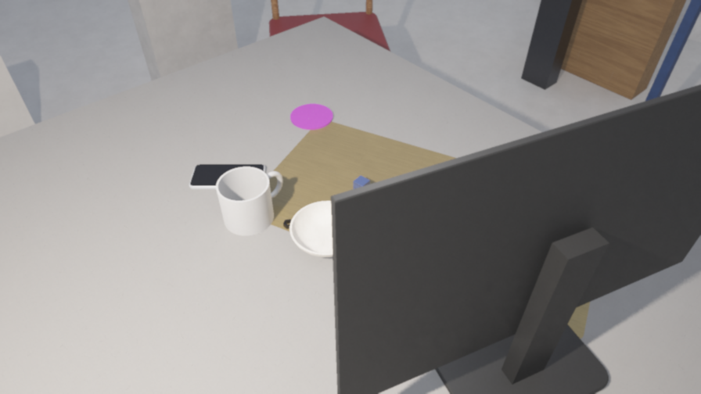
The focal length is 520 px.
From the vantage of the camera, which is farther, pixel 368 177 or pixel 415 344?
pixel 368 177

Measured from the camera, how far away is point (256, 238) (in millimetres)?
934

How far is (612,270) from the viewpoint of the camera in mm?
680

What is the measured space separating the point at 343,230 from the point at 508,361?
0.434 m

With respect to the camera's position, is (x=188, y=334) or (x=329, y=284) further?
(x=329, y=284)

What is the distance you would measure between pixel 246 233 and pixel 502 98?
1.918 m

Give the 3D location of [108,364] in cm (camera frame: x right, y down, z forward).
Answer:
(-34.9, 24.2, 75.7)

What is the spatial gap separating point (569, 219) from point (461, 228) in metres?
0.146

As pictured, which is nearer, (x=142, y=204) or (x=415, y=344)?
(x=415, y=344)

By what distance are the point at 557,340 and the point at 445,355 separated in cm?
16.4

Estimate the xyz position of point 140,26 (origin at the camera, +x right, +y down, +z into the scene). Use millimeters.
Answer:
(-855, -695, 2135)

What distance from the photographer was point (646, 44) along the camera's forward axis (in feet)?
7.682

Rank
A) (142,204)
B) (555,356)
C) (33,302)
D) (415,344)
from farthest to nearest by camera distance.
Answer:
(142,204)
(33,302)
(555,356)
(415,344)

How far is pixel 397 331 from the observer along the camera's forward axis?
54.3 cm

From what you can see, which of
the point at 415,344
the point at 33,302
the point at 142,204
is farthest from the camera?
the point at 142,204

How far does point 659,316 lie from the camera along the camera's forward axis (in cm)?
81.7

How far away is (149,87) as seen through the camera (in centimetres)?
129.1

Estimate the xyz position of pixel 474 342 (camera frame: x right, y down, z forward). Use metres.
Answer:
(0.152, 0.179, 0.645)

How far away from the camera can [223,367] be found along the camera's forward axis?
75.5cm

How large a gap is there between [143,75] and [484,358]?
8.019ft

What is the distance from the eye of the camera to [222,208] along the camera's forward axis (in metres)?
0.914

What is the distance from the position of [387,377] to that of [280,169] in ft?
1.858

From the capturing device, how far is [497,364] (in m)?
0.747
